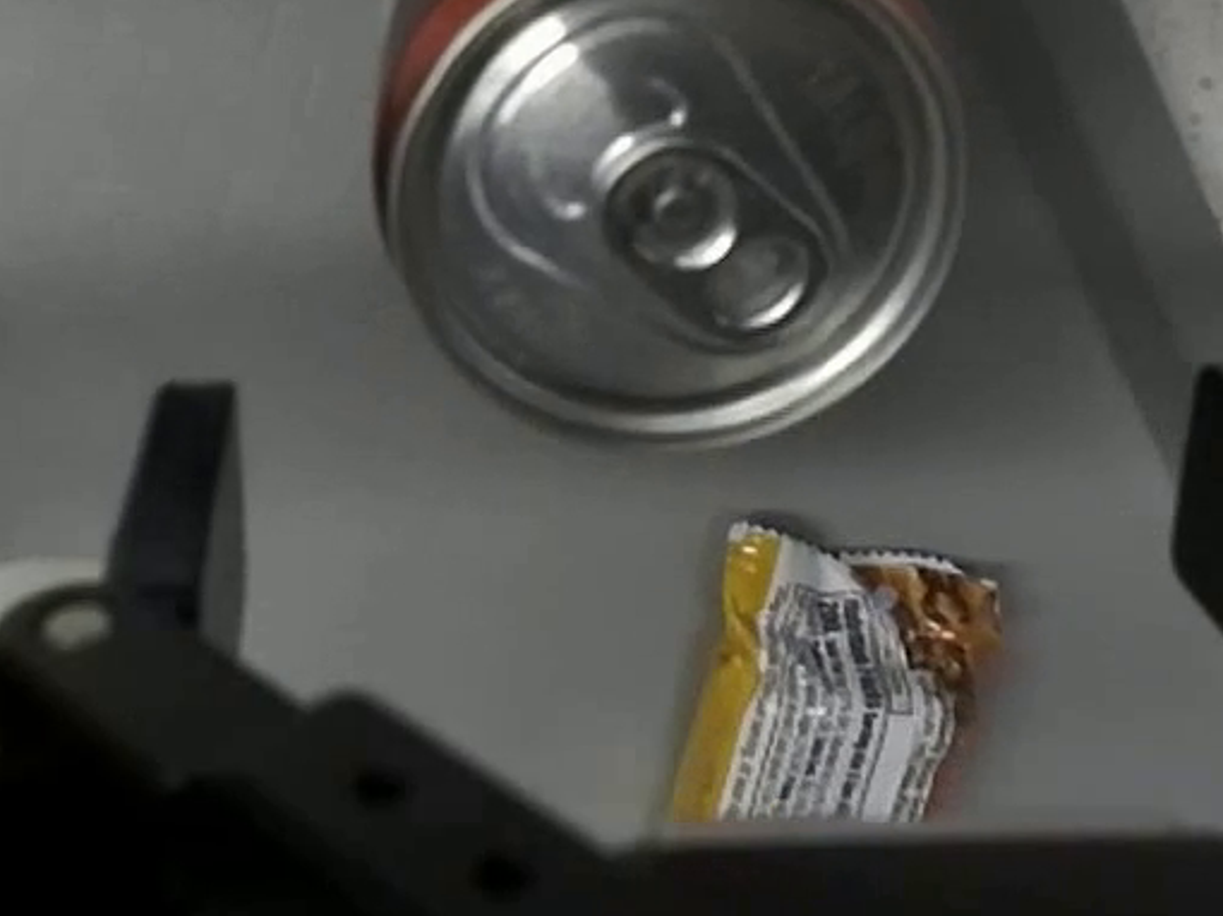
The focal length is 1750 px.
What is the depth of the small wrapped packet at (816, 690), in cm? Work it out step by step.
True size: about 4.3 cm
Edge pixels: (708, 666), (963, 724)
Size in pixels = sqrt((963 - 708)^2 + (724 - 666)^2) = 262 px
Depth = focal length * true size / size in pixels = 1750 * 4.3 / 262 = 28.7 cm
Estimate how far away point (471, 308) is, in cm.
17.0
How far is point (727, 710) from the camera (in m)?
0.300
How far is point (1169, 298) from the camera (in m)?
0.275
